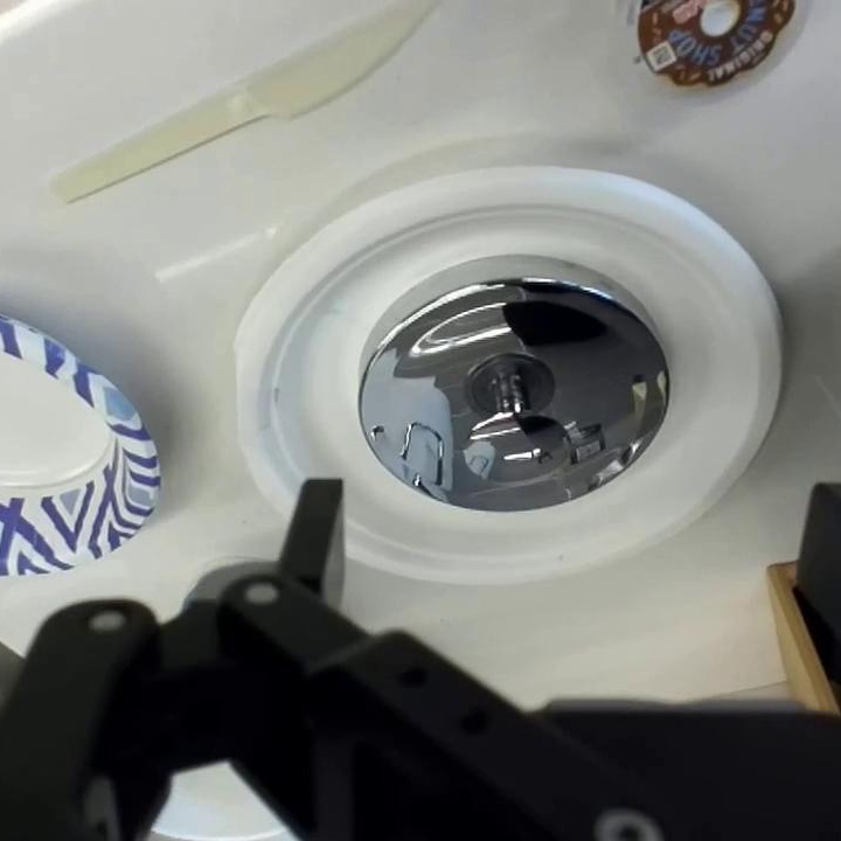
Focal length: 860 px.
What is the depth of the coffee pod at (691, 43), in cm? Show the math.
Actual span: about 3.6 cm
Edge pixels: (638, 43), (775, 43)
Span in pixels = 775 - 638 = 137 px
Distance from the camera = focal length * actual span / span in pixels = 860 * 3.6 / 137 = 22.6 cm
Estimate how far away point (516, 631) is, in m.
0.497
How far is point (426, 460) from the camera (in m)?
0.390
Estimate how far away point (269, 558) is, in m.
0.445
